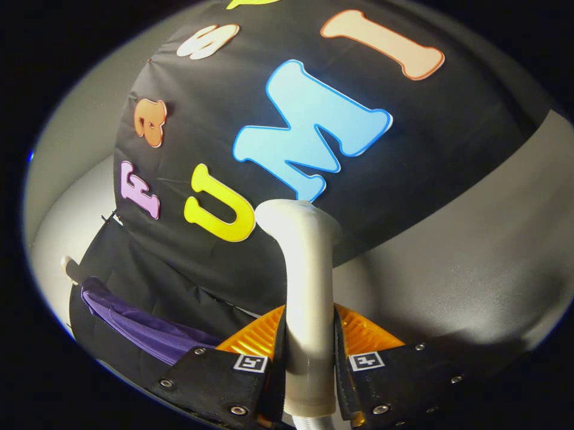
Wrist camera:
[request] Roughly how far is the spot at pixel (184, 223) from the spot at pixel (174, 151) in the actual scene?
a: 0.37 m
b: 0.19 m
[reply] a
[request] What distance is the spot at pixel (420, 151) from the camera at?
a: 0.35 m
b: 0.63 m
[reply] a
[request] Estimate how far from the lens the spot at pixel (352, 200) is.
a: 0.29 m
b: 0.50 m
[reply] b
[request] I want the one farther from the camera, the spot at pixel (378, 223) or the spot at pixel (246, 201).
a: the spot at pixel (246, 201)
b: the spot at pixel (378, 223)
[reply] a
